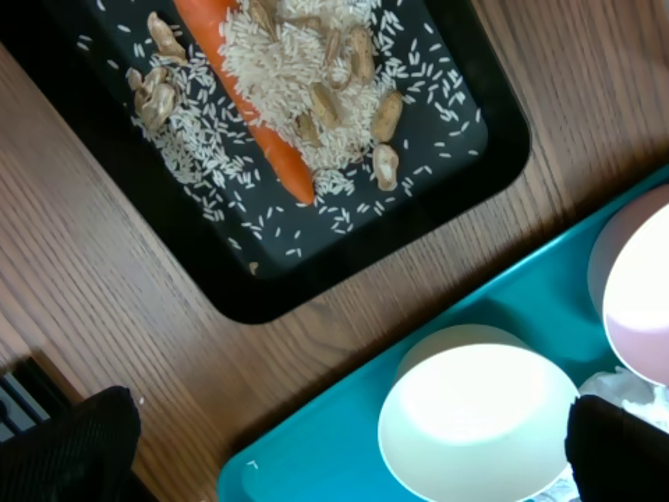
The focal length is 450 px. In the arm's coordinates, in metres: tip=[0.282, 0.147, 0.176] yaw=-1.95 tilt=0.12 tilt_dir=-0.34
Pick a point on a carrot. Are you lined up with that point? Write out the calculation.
Carrot: at (294, 180)
Where the gripper would land: (354, 207)
Error right in the picture: about -0.033 m
Error up in the picture: about 0.018 m
Picture right, in the arm's axes = (cos(yaw), sin(yaw)) = (cos(-1.95), sin(-1.95)) = (-0.370, -0.929)
Picture up, in the arm's axes = (-sin(yaw), cos(yaw)) = (0.929, -0.370)
Move = error right * picture right + error up * picture up = -0.033 * (-0.370, -0.929) + 0.018 * (0.929, -0.370) = (0.029, 0.024) m
New position = tip + move = (0.282, 0.147) + (0.029, 0.024) = (0.311, 0.171) m
Distance to move = sqrt(0.029^2 + 0.024^2) = 0.038 m
Lined up (within 0.02 m)? 0.038 >= 0.02, so no
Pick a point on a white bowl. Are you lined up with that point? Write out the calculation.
White bowl: at (474, 413)
Where the gripper would land: (354, 207)
Error right in the picture: about 0.084 m
Error up in the picture: about -0.141 m
Picture right, in the arm's axes = (cos(yaw), sin(yaw)) = (cos(-1.95), sin(-1.95)) = (-0.370, -0.929)
Picture up, in the arm's axes = (-sin(yaw), cos(yaw)) = (0.929, -0.370)
Move = error right * picture right + error up * picture up = 0.084 * (-0.370, -0.929) + (-0.141) * (0.929, -0.370) = (-0.162, -0.026) m
New position = tip + move = (0.282, 0.147) + (-0.162, -0.026) = (0.120, 0.121) m
Distance to move = sqrt((-0.162)^2 + (-0.026)^2) = 0.164 m
Lined up (within 0.02 m)? 0.164 >= 0.02, so no
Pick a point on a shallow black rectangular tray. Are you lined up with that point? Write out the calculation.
Shallow black rectangular tray: at (38, 25)
Where the gripper would land: (354, 207)
Error right in the picture: about -0.166 m
Error up in the picture: about 0.094 m
Picture right, in the arm's axes = (cos(yaw), sin(yaw)) = (cos(-1.95), sin(-1.95)) = (-0.370, -0.929)
Picture up, in the arm's axes = (-sin(yaw), cos(yaw)) = (0.929, -0.370)
Move = error right * picture right + error up * picture up = -0.166 * (-0.370, -0.929) + 0.094 * (0.929, -0.370) = (0.149, 0.119) m
New position = tip + move = (0.282, 0.147) + (0.149, 0.119) = (0.431, 0.266) m
Distance to move = sqrt(0.149^2 + 0.119^2) = 0.191 m
Lined up (within 0.02 m)? 0.191 >= 0.02, so no
